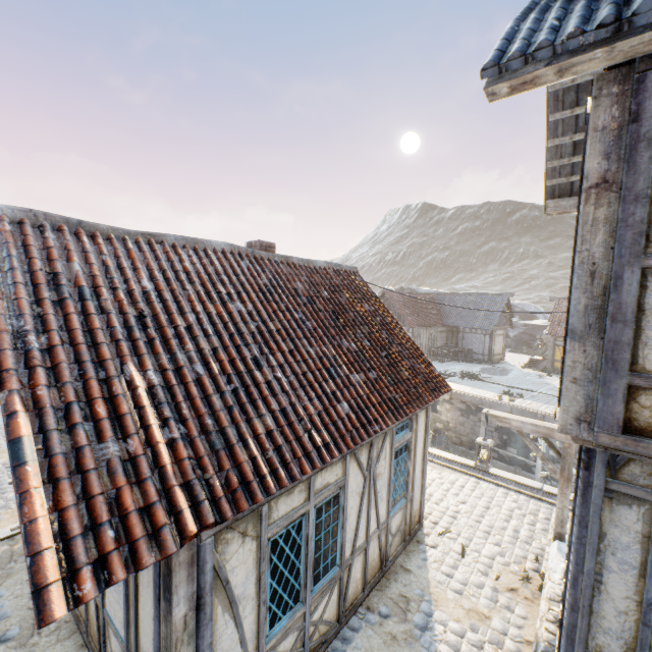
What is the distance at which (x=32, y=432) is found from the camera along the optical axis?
2.70m

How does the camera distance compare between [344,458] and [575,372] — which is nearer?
[575,372]

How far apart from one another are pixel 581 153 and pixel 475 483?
834cm

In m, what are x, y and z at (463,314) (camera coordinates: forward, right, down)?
(30.02, 12.62, -1.08)

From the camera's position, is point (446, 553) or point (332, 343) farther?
point (446, 553)

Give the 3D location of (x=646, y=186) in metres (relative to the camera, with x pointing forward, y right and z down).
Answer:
(2.43, 2.39, -1.04)

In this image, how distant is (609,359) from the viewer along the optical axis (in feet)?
8.55

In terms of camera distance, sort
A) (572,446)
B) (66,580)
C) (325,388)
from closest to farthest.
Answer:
(66,580)
(325,388)
(572,446)

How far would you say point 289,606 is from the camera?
411 centimetres

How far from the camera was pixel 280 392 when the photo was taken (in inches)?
183

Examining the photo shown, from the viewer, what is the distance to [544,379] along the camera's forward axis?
22828 mm

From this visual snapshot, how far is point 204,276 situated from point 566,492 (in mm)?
7194

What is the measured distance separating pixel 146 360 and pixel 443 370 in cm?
2379

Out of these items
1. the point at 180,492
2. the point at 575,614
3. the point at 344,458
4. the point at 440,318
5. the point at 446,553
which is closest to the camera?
the point at 180,492

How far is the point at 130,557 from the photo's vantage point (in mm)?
2543

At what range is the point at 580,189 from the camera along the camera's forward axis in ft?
9.87

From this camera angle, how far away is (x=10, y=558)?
6.15 meters

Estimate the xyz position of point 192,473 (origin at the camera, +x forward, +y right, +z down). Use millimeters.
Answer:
(3170, -1303, 1431)

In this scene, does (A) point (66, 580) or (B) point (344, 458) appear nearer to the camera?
(A) point (66, 580)

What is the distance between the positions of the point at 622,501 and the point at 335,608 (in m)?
4.18

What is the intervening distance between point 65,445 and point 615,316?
464 centimetres

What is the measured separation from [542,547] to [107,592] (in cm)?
801

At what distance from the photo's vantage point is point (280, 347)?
5.24 m
